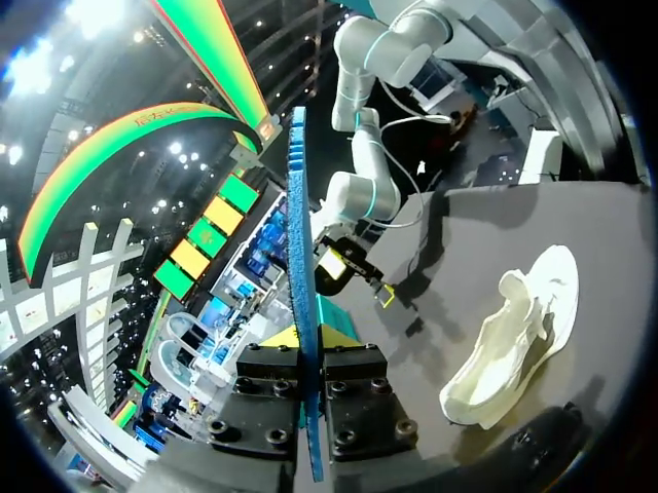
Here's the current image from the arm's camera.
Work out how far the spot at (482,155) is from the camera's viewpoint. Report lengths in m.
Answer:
1.821 meters
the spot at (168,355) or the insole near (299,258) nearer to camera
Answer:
the insole near (299,258)
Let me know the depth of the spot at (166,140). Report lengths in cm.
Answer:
348.0 centimeters
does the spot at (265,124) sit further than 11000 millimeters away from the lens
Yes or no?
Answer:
no
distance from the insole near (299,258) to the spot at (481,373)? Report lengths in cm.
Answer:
28.9 centimeters
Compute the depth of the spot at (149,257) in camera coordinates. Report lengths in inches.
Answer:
222.8 inches
